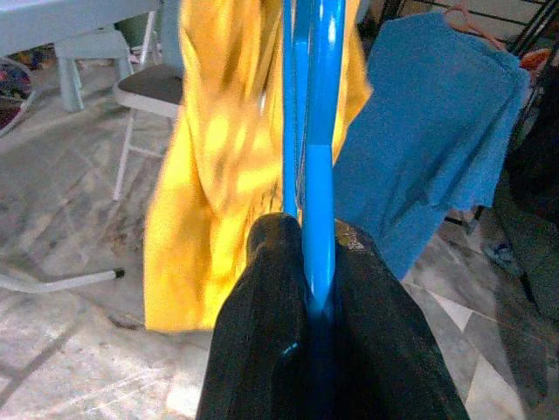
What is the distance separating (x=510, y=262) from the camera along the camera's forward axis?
1.286 meters

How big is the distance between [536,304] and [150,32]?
1.501 metres

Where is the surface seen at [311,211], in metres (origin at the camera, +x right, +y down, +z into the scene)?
(0.006, 0.001, 0.073)

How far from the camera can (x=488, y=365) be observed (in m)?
0.961

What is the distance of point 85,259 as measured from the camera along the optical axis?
3.238 feet

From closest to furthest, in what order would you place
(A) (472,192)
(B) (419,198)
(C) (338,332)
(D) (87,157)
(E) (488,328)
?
(C) (338,332), (A) (472,192), (B) (419,198), (E) (488,328), (D) (87,157)

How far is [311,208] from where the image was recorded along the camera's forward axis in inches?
2.89

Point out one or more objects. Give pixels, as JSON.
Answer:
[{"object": "yellow shirt", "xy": [209, 175]}, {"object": "blue hanger", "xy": [317, 166]}]

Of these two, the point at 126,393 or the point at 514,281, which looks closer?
the point at 126,393

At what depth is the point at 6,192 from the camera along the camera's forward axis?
3.700ft

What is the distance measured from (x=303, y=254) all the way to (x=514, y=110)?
30.40 inches

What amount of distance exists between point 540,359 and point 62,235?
4.628 feet

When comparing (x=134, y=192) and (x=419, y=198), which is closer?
(x=419, y=198)

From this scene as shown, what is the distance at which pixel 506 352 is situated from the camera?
1000mm

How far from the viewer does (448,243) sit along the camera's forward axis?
131.9 cm

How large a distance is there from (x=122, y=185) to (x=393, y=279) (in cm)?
124.3

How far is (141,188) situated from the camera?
1242 mm

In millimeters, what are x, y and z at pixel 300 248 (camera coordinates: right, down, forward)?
(4, 9, 77)
